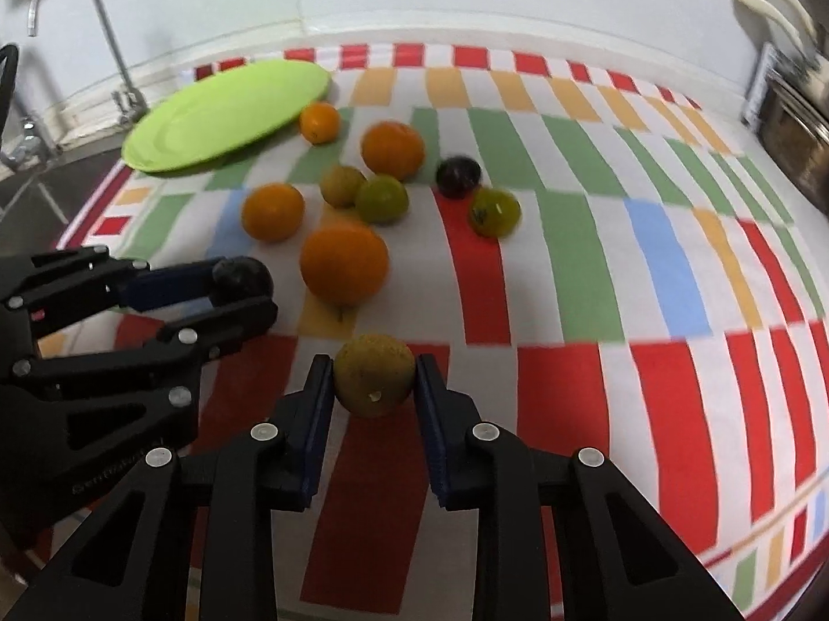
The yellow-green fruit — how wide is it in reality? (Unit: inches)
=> 1.0 inches.
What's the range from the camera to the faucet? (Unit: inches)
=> 10.5 inches.
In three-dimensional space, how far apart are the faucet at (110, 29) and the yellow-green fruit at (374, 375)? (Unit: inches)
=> 18.9 inches.
